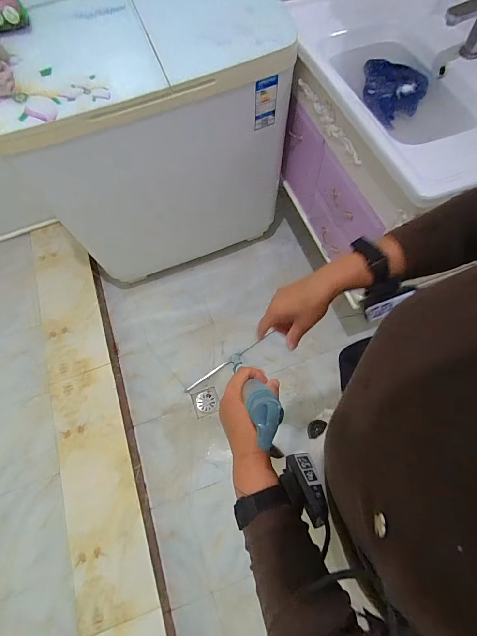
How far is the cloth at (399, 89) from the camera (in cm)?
85.4
